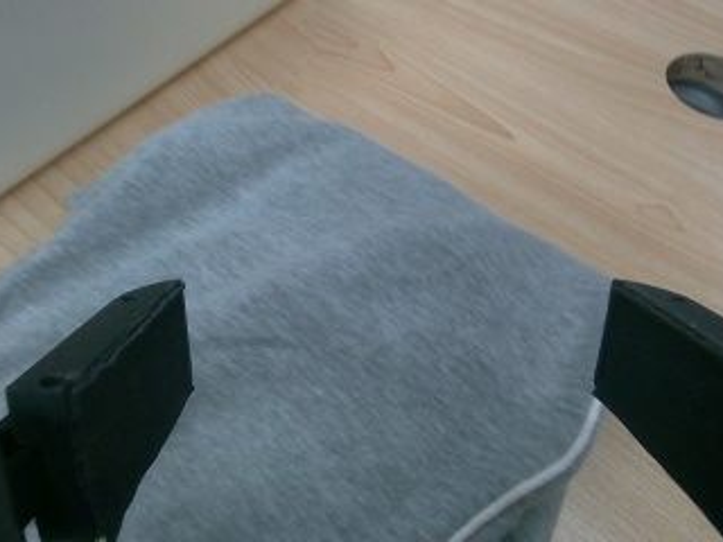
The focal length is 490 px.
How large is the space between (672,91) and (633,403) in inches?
9.35

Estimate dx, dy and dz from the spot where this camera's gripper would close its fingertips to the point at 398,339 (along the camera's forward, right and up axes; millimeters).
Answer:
(29, 4, -13)

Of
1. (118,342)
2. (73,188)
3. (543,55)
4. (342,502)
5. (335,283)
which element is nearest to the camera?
(118,342)

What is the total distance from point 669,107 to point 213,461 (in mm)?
267

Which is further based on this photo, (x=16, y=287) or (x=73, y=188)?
(x=73, y=188)

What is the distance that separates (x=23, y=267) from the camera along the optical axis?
0.516 feet

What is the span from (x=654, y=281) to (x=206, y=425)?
182 millimetres

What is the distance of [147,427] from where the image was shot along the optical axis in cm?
7.9

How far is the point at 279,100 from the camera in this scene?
0.193 m

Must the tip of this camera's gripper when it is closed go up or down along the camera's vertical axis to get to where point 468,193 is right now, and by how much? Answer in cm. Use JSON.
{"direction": "up", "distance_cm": 4.1}

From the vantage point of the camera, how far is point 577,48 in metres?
0.269

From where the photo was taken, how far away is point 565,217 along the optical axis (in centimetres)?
21.6

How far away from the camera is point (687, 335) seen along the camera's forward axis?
7.4cm

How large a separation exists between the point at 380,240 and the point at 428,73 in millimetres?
139

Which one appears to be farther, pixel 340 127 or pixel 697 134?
pixel 697 134

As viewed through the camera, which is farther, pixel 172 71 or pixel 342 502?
pixel 172 71

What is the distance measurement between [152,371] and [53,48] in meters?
0.161

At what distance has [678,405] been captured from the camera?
2.99 inches

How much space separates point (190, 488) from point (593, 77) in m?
0.264

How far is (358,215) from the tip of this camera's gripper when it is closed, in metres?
0.056

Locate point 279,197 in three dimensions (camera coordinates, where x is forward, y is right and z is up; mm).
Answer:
(169, -29, 25)

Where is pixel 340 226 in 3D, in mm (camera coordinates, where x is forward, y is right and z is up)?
(160, -7, 14)

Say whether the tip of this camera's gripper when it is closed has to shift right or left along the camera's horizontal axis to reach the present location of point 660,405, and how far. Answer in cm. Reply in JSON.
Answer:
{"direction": "right", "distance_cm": 4.2}

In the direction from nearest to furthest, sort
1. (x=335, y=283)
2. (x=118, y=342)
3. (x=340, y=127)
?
(x=118, y=342)
(x=335, y=283)
(x=340, y=127)

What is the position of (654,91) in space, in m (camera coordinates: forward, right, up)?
(0.256, 0.152, 0.093)

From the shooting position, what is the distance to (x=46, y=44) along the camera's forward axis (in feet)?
0.576

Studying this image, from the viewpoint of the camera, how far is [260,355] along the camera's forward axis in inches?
5.45
